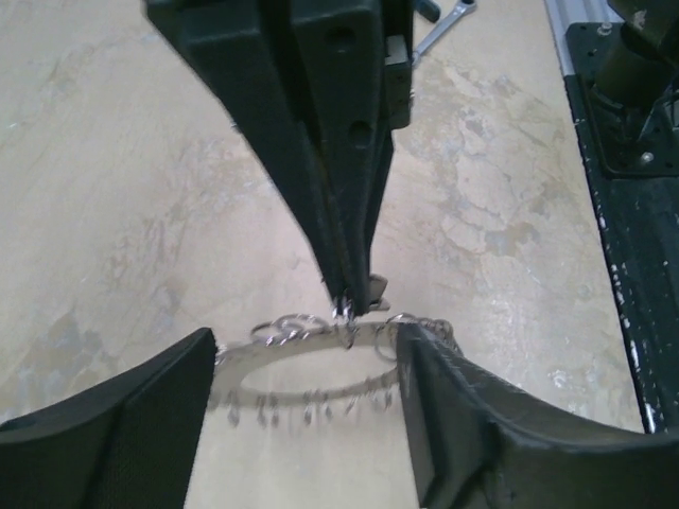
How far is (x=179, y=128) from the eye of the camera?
0.448m

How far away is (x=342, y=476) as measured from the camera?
0.999ft

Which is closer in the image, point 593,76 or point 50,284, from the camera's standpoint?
point 50,284

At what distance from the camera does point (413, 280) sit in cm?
37.0

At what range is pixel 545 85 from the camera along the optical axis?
0.465m

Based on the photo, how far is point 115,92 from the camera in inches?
18.65

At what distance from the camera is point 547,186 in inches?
16.12

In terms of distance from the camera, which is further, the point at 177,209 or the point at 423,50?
the point at 423,50

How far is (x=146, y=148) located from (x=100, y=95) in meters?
0.097

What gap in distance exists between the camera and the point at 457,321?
0.353 m

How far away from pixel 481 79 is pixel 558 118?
87mm

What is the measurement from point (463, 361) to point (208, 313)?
0.281 meters

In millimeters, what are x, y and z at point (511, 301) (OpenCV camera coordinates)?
(136, 37, 360)

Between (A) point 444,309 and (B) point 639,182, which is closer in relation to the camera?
(A) point 444,309

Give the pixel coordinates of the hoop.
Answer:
[303,344]

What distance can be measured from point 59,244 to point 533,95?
46.8cm

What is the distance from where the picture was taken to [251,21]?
0.364 ft

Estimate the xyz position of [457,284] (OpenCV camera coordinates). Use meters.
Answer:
(0.095, 0.024, 0.368)
